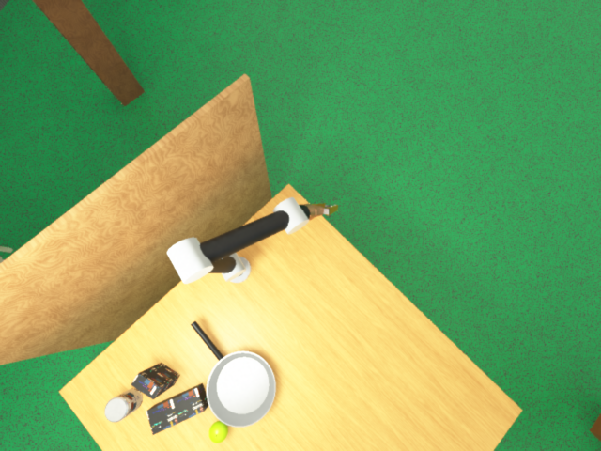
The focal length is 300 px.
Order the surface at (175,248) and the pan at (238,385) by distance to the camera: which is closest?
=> the surface at (175,248)
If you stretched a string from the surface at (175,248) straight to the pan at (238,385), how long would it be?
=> approximately 654mm
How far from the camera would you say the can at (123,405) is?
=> approximately 980mm
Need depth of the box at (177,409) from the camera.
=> approximately 1017mm
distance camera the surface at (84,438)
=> approximately 1617mm
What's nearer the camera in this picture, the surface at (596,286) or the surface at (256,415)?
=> the surface at (256,415)
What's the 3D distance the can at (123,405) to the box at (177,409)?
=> approximately 169mm
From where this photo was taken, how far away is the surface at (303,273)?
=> approximately 1208mm
